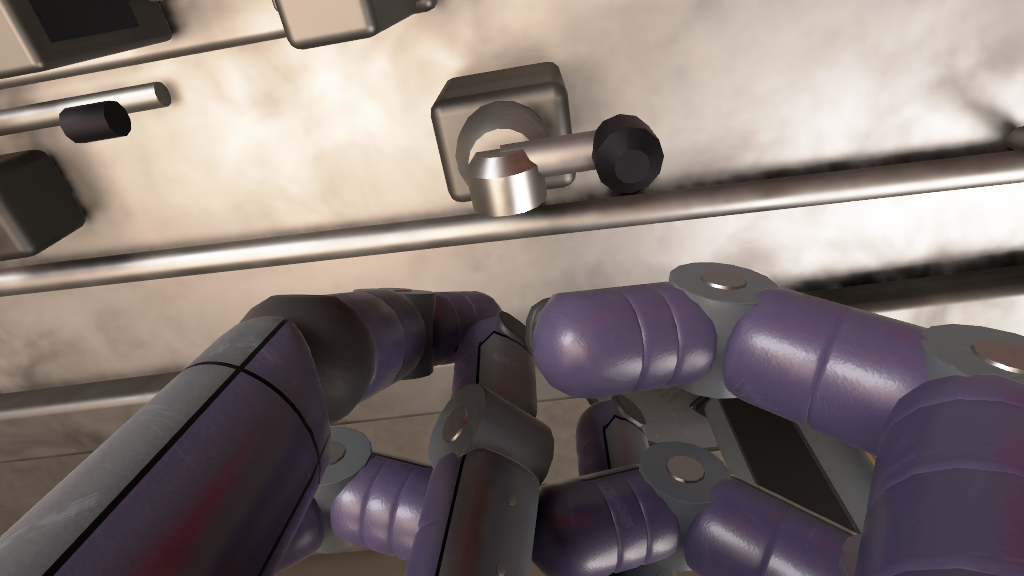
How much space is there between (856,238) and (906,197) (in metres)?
0.041

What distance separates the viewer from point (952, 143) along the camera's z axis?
384 millimetres

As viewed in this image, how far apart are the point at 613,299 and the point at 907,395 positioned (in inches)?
1.71

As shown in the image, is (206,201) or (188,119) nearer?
(188,119)

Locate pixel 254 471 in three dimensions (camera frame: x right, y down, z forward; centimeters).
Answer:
(-2.7, 1.9, 5.9)

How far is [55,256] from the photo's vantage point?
1.438ft

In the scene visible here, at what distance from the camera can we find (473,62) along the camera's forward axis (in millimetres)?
361

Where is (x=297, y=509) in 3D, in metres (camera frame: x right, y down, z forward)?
(-0.025, 0.026, 0.065)

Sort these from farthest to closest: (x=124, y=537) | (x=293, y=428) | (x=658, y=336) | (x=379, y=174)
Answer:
1. (x=379, y=174)
2. (x=658, y=336)
3. (x=293, y=428)
4. (x=124, y=537)

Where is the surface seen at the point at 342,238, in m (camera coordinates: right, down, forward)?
(-0.122, -0.036, 0.405)

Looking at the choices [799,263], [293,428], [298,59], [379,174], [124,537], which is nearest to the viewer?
[124,537]

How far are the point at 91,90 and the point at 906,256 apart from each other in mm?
592

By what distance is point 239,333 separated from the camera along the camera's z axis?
3.06 inches

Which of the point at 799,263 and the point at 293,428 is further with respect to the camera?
the point at 799,263

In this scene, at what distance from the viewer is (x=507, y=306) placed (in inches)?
17.95

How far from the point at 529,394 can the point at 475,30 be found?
29.3 centimetres

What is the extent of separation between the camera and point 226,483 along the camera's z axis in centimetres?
5.6

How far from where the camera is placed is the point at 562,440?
1707mm

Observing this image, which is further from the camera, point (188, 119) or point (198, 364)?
point (188, 119)

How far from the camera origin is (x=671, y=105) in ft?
1.225

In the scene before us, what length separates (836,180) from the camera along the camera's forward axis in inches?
14.89

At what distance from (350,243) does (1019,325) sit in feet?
1.628

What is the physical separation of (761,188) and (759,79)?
0.231 ft
